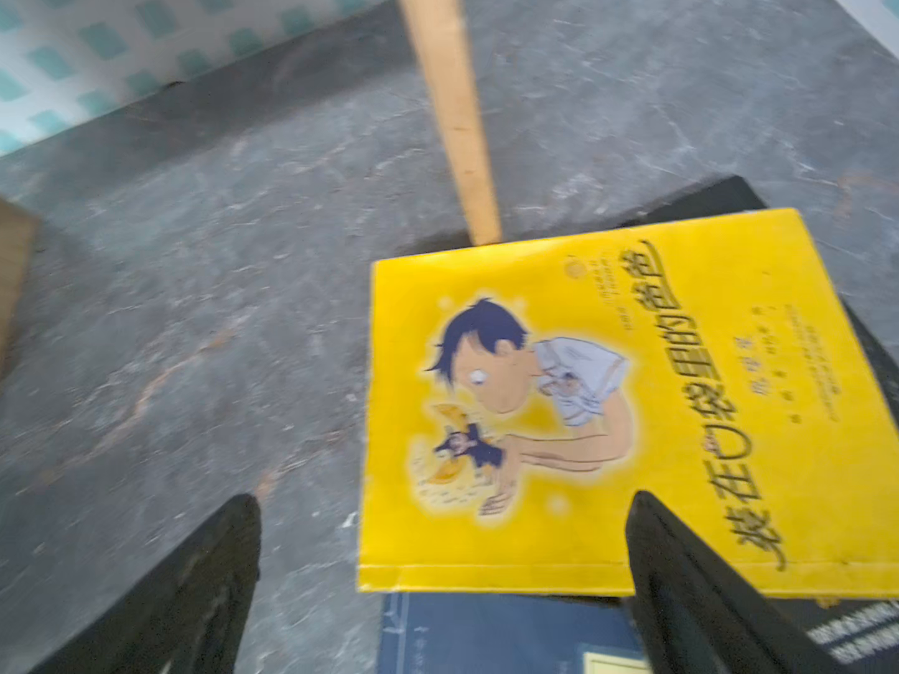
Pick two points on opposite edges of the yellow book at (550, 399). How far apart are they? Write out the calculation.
Real span ≈ 21.1 cm
Edge pixels: (368, 397), (886, 405)
Span in pixels = √((886 − 368)² + (405 − 397)²) = 518 px
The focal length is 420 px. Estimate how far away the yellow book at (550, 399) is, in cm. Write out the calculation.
Distance = focal length × real span ÷ span in pixels = 420 × 21.1 ÷ 518 = 17.1 cm
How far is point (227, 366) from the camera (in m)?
0.273
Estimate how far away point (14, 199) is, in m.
0.402
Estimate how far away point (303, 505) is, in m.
0.227
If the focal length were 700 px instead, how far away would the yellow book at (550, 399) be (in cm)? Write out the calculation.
Distance = focal length × real span ÷ span in pixels = 700 × 21.1 ÷ 518 = 28.5 cm
